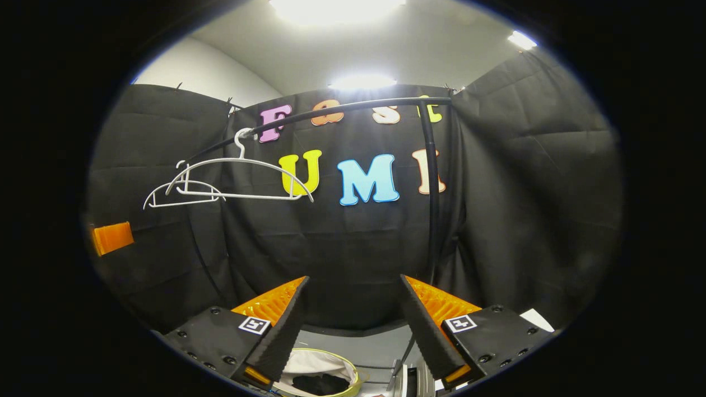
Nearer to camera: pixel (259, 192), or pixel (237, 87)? pixel (259, 192)
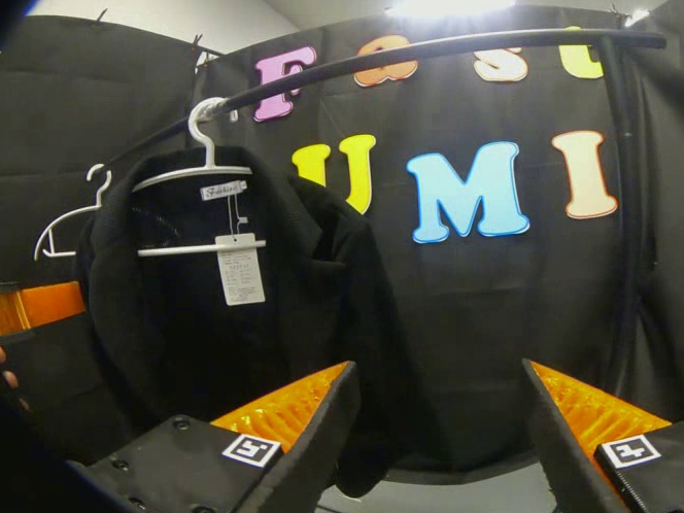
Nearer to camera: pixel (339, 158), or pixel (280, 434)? pixel (280, 434)
